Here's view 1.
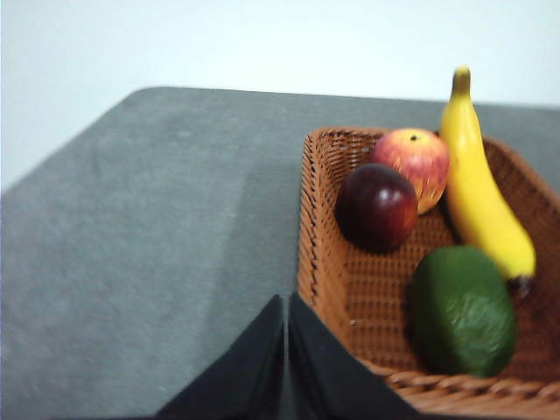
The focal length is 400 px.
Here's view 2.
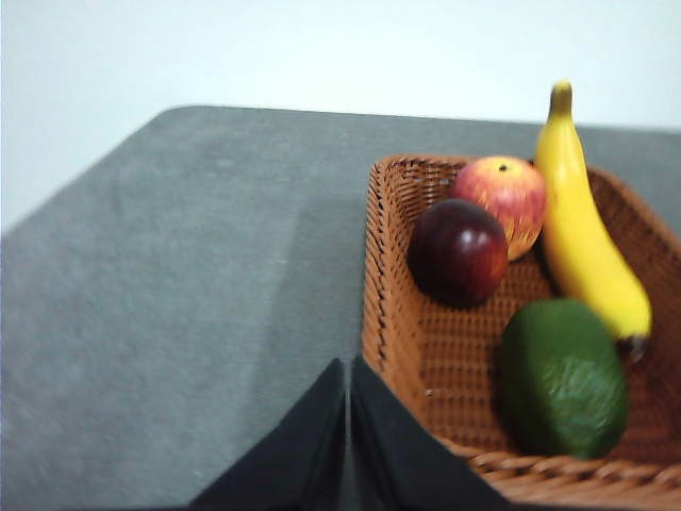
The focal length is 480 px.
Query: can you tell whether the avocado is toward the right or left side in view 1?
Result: right
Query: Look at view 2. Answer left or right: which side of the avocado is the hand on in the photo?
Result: left
